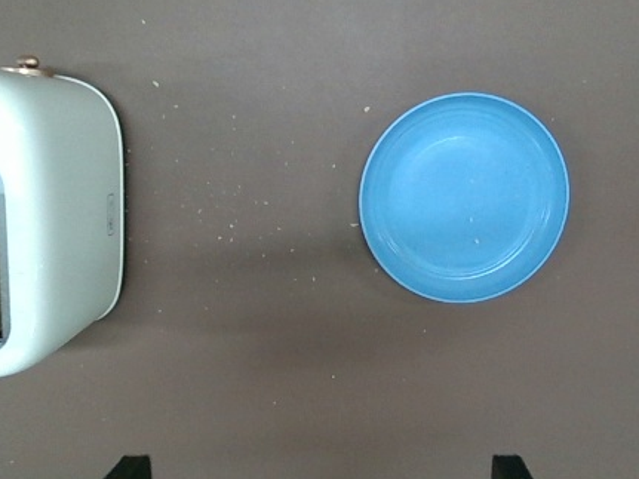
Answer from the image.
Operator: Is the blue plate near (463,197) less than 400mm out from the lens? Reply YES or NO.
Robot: NO
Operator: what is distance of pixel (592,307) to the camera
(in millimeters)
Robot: It's about 572mm away.
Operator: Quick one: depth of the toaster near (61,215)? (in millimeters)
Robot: Approximately 439mm.
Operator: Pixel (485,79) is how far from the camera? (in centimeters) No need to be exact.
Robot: I'd say 53cm.
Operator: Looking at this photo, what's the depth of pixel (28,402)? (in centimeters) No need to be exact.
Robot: The camera is 62cm from pixel (28,402).
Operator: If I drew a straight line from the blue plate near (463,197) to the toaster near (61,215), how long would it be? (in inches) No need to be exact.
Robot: 14in
